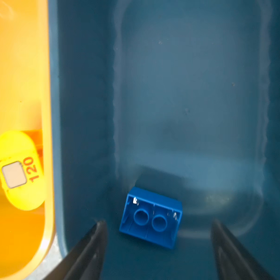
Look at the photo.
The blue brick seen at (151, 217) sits 0.136m from the camera.
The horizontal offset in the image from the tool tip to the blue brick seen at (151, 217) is 0.005m to the left.
